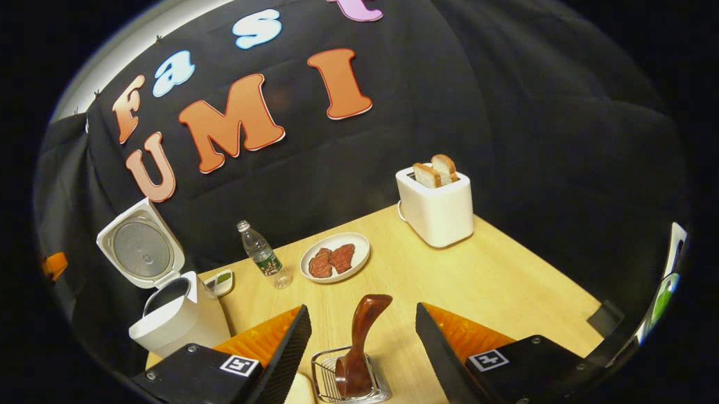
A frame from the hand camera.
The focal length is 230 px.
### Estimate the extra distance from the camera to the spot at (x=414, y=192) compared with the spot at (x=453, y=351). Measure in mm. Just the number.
406

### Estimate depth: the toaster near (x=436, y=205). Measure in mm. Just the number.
439

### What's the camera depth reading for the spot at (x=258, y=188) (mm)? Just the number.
743

